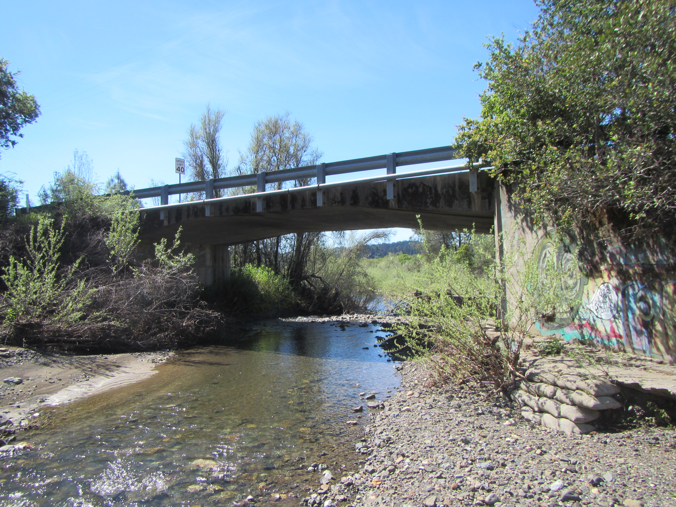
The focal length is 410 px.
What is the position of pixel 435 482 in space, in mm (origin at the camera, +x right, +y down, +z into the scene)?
(907, 2135, 3875)

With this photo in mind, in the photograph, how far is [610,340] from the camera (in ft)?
21.0

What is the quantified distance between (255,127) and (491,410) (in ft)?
73.7

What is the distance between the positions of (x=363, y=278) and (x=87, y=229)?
49.6 ft

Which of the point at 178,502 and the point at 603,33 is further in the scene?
the point at 603,33

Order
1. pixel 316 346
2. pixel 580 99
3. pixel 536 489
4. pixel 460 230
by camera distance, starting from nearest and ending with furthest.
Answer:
1. pixel 536 489
2. pixel 580 99
3. pixel 316 346
4. pixel 460 230

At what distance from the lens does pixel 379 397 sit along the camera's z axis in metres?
7.10

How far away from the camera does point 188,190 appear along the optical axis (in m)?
14.5

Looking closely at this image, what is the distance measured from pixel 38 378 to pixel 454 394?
7580 millimetres

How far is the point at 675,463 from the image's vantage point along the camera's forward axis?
371cm

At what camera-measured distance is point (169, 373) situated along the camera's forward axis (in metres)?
9.00

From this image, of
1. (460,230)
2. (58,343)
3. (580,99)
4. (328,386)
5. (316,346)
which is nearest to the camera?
(580,99)

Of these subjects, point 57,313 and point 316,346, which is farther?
point 316,346

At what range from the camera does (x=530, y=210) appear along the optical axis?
8.14 m

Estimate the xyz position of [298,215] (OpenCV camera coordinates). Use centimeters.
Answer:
(-134, -128, 1399)

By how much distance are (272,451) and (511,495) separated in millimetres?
2683

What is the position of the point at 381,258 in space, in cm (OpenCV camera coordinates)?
(437, 47, 4200)

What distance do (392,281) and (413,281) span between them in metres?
1.10

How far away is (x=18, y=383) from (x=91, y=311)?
12.0ft

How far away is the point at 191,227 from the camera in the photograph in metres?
16.2

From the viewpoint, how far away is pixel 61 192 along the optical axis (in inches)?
631

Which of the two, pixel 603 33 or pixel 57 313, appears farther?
pixel 57 313

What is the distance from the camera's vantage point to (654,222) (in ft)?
18.6
